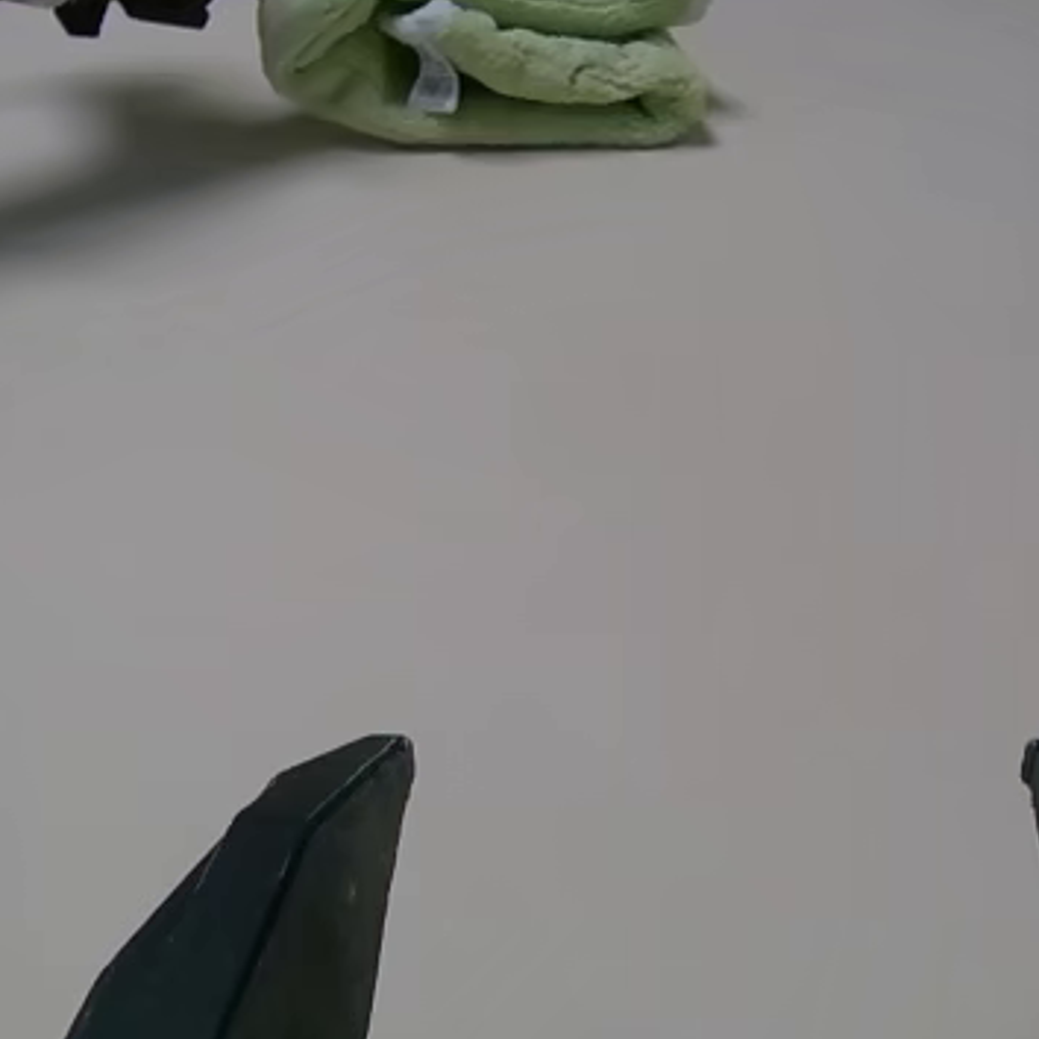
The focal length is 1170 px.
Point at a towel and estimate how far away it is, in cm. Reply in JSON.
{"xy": [403, 60], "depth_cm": 47.7}
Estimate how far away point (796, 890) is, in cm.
22.3
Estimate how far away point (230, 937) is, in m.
0.086
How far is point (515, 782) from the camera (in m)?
0.237
